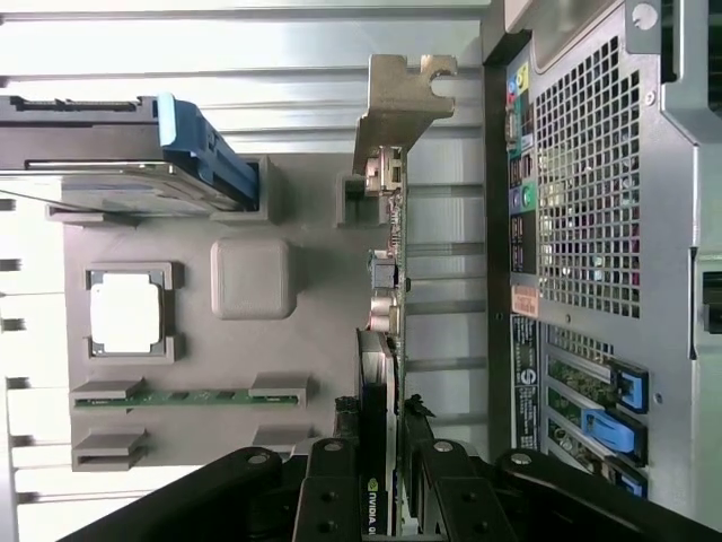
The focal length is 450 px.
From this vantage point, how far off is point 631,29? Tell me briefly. Roughly 14.9 cm.
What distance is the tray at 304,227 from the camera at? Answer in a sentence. It's roughly 29.4 cm from the lens.
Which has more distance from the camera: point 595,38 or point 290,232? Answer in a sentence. Point 290,232 is the farther one.
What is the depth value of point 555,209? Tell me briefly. 22.7 cm, roughly.
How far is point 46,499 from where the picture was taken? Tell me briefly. About 30.3 cm from the camera.
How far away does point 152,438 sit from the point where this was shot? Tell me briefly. 29.5 cm.
